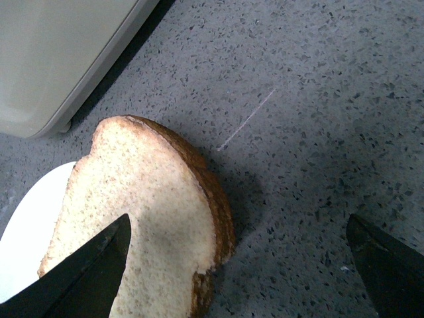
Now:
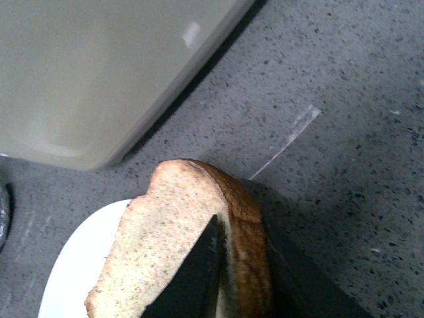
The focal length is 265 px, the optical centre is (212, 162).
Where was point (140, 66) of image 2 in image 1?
[67, 29]
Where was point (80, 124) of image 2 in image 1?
[13, 84]
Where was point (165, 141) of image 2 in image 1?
[106, 108]
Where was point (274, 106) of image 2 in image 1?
[196, 67]
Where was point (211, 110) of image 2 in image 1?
[145, 76]
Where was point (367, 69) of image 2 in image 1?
[270, 27]
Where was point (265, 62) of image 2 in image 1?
[191, 28]
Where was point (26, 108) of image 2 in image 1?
out of view
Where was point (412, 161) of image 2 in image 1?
[300, 104]
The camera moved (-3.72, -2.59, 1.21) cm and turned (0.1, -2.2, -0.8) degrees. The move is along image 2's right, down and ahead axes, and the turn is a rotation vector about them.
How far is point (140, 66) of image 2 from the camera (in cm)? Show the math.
In image 1: (67, 29)
Lens distortion: small
Without the rotation = (67, 29) rotated by (-0.1, 2.2, 0.8) degrees = (82, 30)
Disparity in x = 82 - 140 = -58 px
Pixels from centre = 82 - 212 = -130 px
Depth = (focal length * move right - pixels from centre * move ahead) / disparity = (265 * (-3.72) - (-130) * 1.21) / (-58) = (-985.8 - (-157.3)) / (-58) = -828.5 / (-58) = 14.3 cm
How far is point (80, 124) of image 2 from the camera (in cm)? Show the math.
In image 1: (13, 84)
Lens distortion: small
Without the rotation = (13, 84) rotated by (-0.1, 2.2, 0.8) degrees = (30, 84)
Disparity in x = 30 - 80 = -50 px
Pixels from centre = 30 - 212 = -182 px
Depth = (focal length * move right - pixels from centre * move ahead) / disparity = (265 * (-3.72) - (-182) * 1.21) / (-50) = (-985.8 - (-220.22)) / (-50) = -765.58 / (-50) = 15.3 cm
